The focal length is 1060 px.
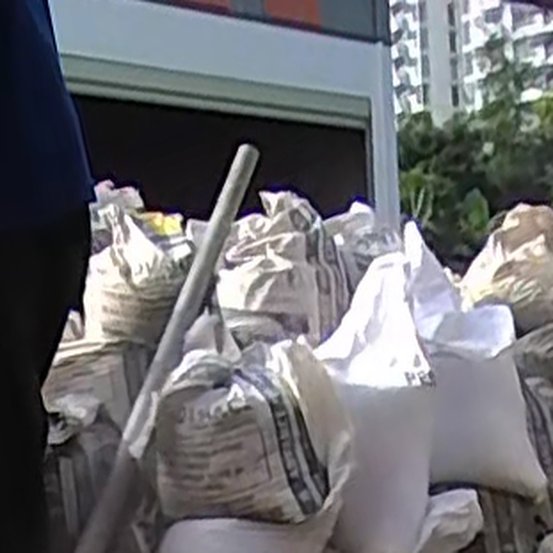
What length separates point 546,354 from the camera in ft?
8.529

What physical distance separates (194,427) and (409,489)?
426mm

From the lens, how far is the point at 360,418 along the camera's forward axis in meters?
1.913

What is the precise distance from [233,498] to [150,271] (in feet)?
2.219

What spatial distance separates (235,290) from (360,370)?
1.057ft

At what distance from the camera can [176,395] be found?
1853mm

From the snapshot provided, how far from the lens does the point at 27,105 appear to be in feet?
3.911

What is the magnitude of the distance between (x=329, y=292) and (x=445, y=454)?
0.425 m

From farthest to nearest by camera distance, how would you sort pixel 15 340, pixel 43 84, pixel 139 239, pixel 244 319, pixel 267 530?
pixel 139 239 > pixel 244 319 > pixel 267 530 > pixel 43 84 > pixel 15 340

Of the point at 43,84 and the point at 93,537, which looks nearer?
the point at 43,84

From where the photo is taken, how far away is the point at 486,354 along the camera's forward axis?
7.228 ft

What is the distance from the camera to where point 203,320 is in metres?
2.187

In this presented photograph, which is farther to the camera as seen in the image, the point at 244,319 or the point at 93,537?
the point at 244,319

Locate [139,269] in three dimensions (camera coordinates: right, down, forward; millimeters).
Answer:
(-302, -15, 2328)

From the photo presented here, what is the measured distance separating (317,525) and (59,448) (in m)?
0.489

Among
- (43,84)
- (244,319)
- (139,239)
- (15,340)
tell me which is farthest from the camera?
(139,239)

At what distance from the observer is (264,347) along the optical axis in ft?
6.885

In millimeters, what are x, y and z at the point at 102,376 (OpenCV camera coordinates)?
(-372, 213, 2243)

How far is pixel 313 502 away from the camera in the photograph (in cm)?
182.8

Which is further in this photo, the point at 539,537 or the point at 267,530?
the point at 539,537

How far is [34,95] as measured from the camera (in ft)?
3.926

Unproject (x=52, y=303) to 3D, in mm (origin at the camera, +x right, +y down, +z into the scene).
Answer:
(-224, 27, 1052)

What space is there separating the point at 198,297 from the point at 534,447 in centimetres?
79.1
